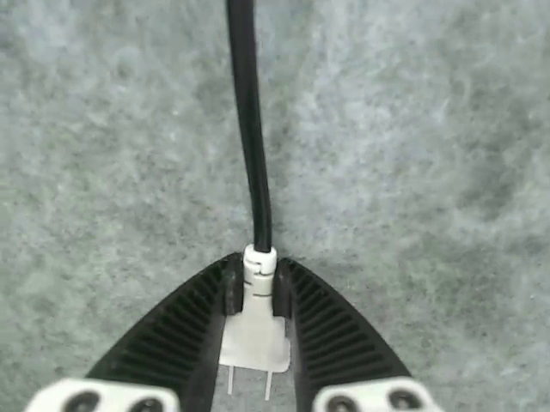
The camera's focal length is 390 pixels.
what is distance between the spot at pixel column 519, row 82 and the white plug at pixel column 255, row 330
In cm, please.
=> 10.0 cm
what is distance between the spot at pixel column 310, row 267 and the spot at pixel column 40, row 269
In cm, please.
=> 8.0 cm
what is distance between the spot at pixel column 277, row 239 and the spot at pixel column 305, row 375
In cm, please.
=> 4.1 cm
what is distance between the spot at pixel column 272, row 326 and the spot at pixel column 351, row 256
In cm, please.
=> 3.3 cm
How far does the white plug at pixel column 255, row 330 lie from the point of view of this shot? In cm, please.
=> 12.2 cm
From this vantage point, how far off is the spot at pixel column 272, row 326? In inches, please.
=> 4.8 in
